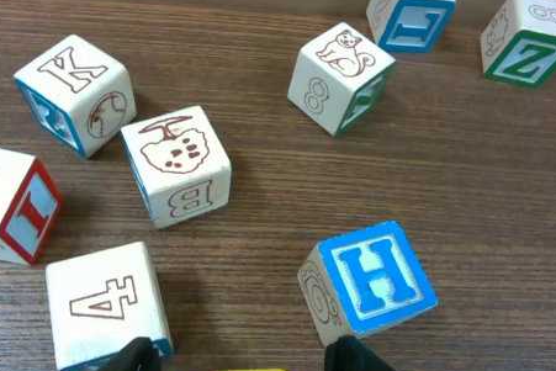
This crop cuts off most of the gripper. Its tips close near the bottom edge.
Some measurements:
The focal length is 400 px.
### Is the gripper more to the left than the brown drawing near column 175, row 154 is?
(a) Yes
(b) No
b

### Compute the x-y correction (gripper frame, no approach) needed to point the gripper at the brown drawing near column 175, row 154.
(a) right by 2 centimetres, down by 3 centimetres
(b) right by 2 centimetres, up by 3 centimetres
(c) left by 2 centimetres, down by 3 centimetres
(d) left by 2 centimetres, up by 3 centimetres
d

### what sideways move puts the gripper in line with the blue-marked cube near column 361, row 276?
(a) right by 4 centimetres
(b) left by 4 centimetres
a

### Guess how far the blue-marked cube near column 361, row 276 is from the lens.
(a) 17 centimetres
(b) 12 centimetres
b

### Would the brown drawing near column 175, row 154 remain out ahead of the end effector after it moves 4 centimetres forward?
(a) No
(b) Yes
b

